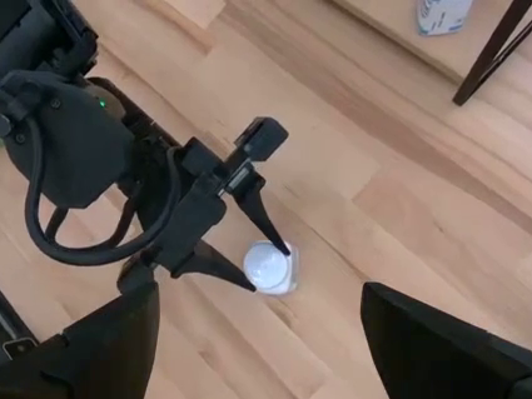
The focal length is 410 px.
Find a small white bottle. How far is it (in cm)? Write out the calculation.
Position in the image: (271, 268)
Edges: (244, 266), (295, 269)
Apparent size = sqrt((295 - 244)^2 + (269 - 266)^2) = 51 px
True size: about 4.4 cm
Depth = focal length * true size / apparent size = 410 * 4.4 / 51 = 35.4 cm
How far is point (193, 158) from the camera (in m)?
0.269
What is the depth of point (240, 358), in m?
0.436
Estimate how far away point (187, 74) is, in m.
0.496
